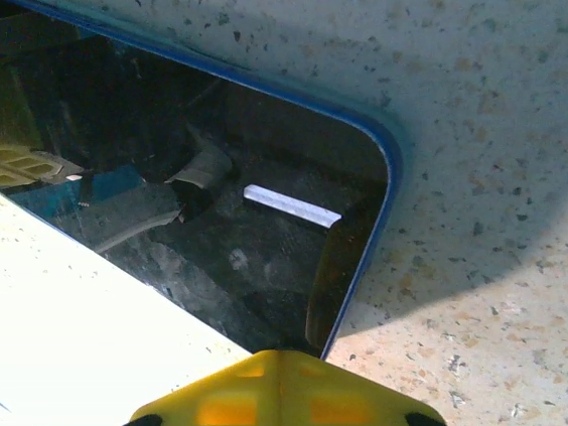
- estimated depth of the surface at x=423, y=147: 8.9cm
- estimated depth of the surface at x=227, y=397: 7.0cm
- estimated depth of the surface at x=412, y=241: 9.7cm
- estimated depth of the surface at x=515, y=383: 9.6cm
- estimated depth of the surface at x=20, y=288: 19.3cm
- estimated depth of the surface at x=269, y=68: 10.0cm
